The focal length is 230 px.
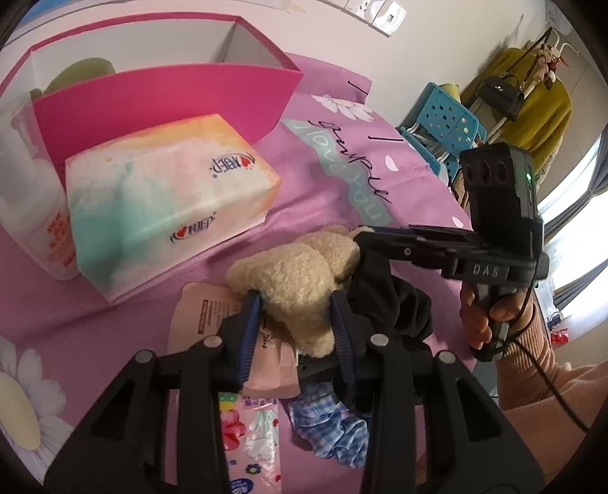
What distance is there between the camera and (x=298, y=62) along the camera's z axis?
0.322m

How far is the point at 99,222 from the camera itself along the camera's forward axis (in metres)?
0.079

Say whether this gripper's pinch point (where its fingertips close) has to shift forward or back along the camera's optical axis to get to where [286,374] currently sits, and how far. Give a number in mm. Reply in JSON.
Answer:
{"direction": "back", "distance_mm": 20}

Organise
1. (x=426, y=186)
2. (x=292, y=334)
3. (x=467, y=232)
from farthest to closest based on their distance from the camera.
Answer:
1. (x=426, y=186)
2. (x=467, y=232)
3. (x=292, y=334)

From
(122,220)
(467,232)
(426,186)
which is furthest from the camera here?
(426,186)

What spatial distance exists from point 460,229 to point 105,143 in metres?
0.301

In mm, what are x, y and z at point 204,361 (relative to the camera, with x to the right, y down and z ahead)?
(-30, 41, 65)

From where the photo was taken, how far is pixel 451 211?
34.4cm

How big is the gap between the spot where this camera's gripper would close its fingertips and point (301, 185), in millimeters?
124

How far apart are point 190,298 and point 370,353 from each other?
0.316ft

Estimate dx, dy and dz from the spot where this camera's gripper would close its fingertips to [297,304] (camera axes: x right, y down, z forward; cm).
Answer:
(0.1, -0.3, -2.1)

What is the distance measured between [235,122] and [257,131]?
33mm

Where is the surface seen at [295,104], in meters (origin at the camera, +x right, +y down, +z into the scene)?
(0.002, -0.201, 0.311)

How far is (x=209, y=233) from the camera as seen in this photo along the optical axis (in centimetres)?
13.0

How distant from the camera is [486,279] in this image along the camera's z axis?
104 mm

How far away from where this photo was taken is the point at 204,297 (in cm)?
12.2

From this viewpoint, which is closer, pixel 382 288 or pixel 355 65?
pixel 382 288

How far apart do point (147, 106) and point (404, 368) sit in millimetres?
193

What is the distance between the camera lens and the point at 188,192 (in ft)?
0.351

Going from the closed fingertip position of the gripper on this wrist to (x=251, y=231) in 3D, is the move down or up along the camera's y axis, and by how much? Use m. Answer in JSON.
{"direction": "up", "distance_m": 0.040}

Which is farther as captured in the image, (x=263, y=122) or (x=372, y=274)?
(x=263, y=122)

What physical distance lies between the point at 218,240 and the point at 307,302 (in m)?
0.071

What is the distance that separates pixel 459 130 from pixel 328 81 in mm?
491

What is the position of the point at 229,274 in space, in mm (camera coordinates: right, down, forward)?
(-37, 21, 130)

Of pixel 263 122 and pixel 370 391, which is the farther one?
pixel 263 122

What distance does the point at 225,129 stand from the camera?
0.474 feet

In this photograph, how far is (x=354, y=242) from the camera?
0.516 ft
